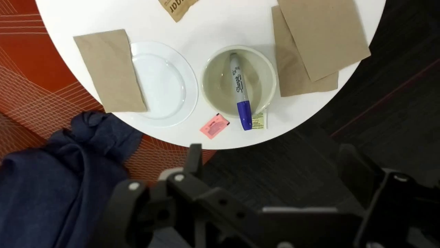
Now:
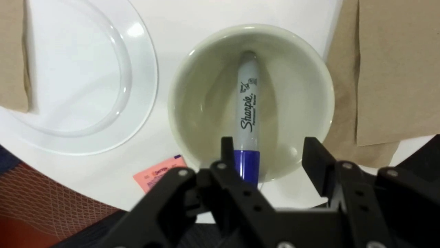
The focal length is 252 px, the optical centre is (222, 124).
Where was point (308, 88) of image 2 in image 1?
[262, 64]
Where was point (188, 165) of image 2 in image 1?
[223, 117]
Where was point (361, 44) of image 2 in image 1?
[290, 29]
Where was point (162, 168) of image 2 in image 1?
[212, 122]
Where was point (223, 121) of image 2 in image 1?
[231, 90]
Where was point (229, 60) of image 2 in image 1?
[224, 61]
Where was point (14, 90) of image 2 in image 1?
[138, 103]
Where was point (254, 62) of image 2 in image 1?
[235, 58]
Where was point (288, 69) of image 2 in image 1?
[252, 57]
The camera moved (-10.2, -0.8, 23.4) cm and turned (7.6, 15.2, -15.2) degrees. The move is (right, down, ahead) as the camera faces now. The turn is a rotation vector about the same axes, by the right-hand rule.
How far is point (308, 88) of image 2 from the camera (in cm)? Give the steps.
In image 1: (262, 64)
Lens distortion: small
Corrected for the turn = (262, 64) rotated by (-7.6, -15.2, 15.2) degrees = (205, 102)
Disparity in x = 205 − 308 = -103 px
Pixels from centre = 205 − 222 = -17 px
Depth = (focal length × move right − pixels from centre × move ahead) / disparity = (252 × (-10.2) − (-17) × 23.4) / (-103) = (-2570.4 − (-397.8)) / (-103) = -2172.6 / (-103) = 21.1 cm
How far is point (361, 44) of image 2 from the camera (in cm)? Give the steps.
In image 1: (290, 29)
Lens distortion: small
Corrected for the turn = (290, 29) rotated by (-7.6, -15.2, 15.2) degrees = (237, 79)
Disparity in x = 237 − 361 = -124 px
Pixels from centre = 237 − 222 = 15 px
Depth = (focal length × move right − pixels from centre × move ahead) / disparity = (252 × (-10.2) − 15 × 23.4) / (-124) = (-2570.4 − 351) / (-124) = -2921.4 / (-124) = 23.6 cm
